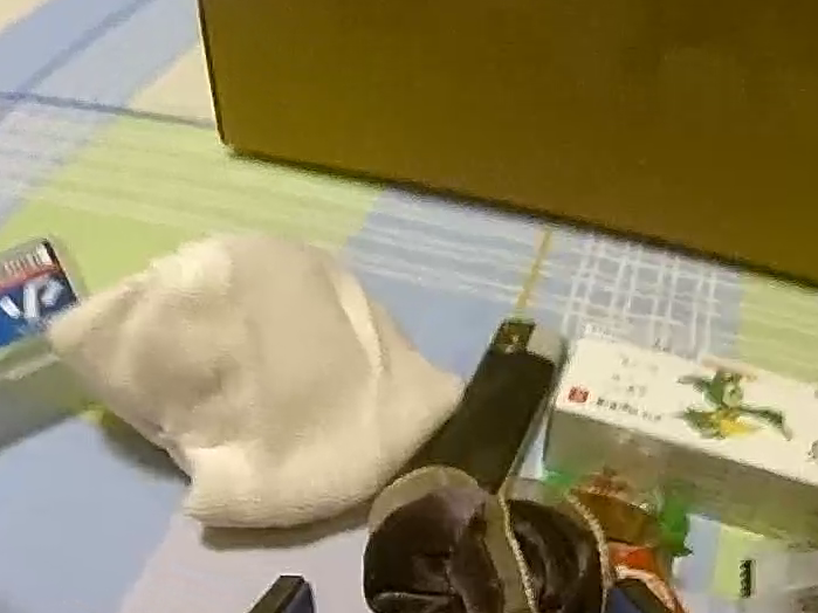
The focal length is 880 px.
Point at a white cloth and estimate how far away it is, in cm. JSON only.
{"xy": [240, 351], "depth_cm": 22.1}
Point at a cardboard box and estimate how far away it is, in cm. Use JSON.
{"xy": [748, 39], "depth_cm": 25.3}
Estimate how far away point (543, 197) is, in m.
0.33
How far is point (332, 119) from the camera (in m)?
0.34
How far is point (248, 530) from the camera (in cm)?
23.5
